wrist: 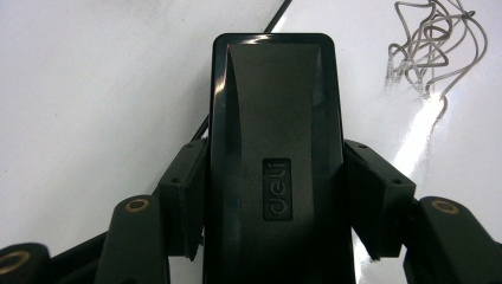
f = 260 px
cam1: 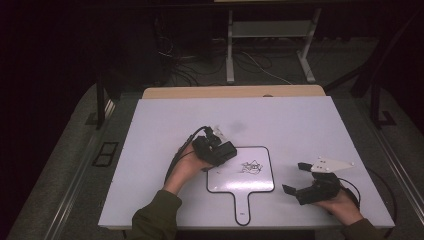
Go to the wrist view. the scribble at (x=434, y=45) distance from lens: 134 mm
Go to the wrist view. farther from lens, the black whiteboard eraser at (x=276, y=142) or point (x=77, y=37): point (x=77, y=37)
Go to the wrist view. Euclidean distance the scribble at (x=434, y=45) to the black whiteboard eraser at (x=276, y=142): 115 mm
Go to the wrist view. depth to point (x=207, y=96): 136 mm
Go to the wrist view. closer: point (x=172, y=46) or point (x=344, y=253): point (x=344, y=253)
